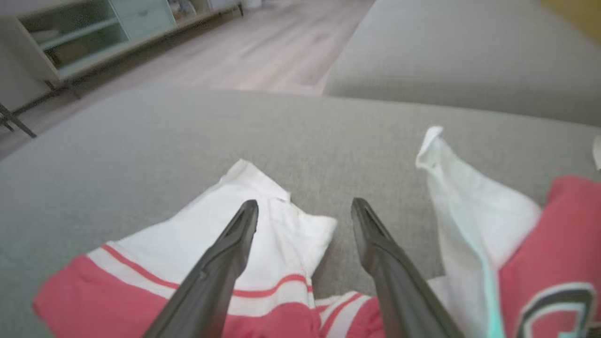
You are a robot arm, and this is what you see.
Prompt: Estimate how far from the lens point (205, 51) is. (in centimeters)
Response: 177.4 centimeters

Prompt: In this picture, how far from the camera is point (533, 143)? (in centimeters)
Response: 21.0 centimeters

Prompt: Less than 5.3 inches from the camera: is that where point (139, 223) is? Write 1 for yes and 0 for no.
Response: 0

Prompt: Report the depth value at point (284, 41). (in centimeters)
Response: 173.6 centimeters

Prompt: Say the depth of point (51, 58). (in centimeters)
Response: 142.1 centimeters

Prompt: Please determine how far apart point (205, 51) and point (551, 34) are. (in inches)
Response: 77.7 inches

